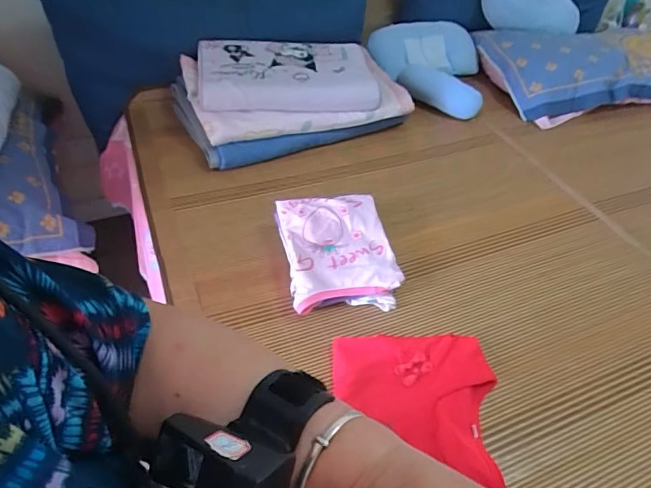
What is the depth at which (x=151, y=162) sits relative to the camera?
1059 millimetres

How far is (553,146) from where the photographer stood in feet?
3.905

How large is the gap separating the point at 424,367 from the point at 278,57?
0.829 meters

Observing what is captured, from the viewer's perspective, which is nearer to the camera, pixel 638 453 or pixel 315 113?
pixel 638 453

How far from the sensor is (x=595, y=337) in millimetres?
792

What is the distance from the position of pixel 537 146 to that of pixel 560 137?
102 millimetres

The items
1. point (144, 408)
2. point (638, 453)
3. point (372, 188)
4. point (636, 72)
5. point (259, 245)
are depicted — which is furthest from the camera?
point (636, 72)

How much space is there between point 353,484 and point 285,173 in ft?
3.002

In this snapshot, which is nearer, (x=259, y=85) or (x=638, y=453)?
(x=638, y=453)

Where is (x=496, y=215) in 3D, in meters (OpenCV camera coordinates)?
(0.359, -0.060, 1.000)

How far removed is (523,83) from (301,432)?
4.425 ft

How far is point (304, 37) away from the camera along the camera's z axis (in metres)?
1.332

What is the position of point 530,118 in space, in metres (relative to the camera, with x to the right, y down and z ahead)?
(0.565, -0.347, 1.310)

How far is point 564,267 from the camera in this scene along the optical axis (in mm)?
916

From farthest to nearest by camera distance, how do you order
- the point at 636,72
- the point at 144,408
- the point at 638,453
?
the point at 636,72, the point at 638,453, the point at 144,408

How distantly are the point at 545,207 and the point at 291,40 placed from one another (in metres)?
0.782

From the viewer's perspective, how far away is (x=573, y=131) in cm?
127.3

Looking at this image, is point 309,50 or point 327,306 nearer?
point 327,306

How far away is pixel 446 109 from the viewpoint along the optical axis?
4.154 feet

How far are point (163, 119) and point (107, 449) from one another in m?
1.082

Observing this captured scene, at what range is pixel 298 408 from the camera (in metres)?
0.248

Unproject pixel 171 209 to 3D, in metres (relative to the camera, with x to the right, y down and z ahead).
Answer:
(-0.319, -0.070, 0.985)

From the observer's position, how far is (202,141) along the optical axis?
3.633 feet
